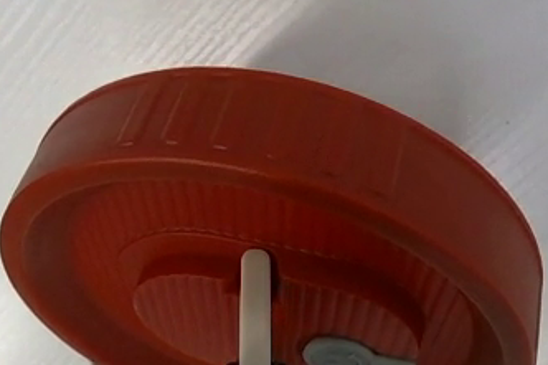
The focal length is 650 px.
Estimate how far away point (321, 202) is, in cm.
9.6
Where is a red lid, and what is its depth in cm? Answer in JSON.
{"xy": [170, 172], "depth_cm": 10.0}
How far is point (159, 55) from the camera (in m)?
0.218
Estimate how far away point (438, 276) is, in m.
0.121
